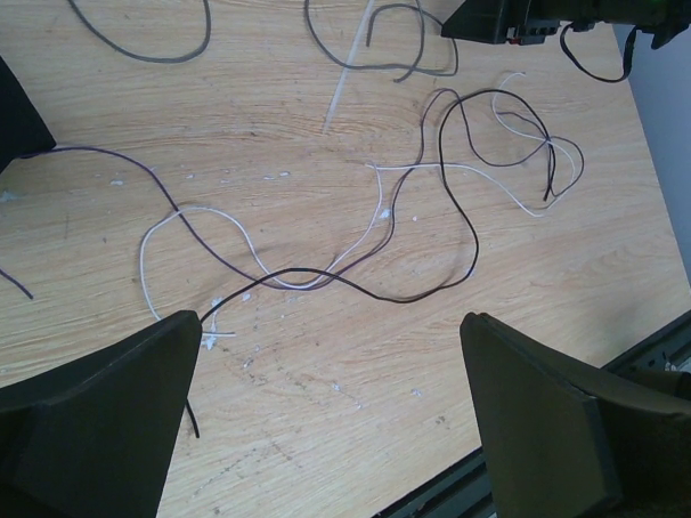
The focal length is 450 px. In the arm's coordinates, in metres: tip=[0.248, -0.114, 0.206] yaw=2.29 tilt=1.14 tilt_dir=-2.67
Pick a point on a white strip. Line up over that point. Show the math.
White strip: pixel (334, 103)
Spot straight below the gripper: (190, 346)
Error right in the picture ≈ 0.117 m
Error up in the picture ≈ 0.226 m
Picture right, in the arm's axes = (cos(yaw), sin(yaw)) = (cos(2.29), sin(2.29)) = (-0.659, 0.752)
Picture up, in the arm's axes = (-sin(yaw), cos(yaw)) = (-0.752, -0.659)
Move = error right × picture right + error up × picture up = 0.117 × (-0.659, 0.752) + 0.226 × (-0.752, -0.659) = (-0.247, -0.061) m
New position = tip + move = (0.248, -0.114) + (-0.247, -0.061) = (0.001, -0.175) m
Length of the move = √((-0.247)² + (-0.061)²) = 0.254 m
Already lined up (within 0.02 m)? 0.254 ≥ 0.02, so no
